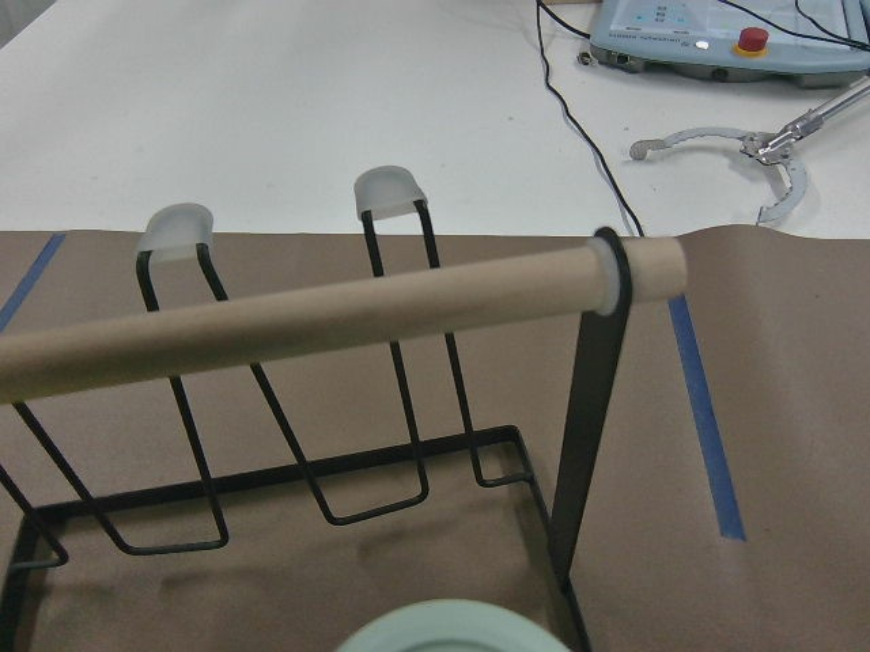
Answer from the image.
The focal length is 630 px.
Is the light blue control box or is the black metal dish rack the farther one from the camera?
the light blue control box
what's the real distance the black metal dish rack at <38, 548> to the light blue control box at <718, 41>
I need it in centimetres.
76.9 cm
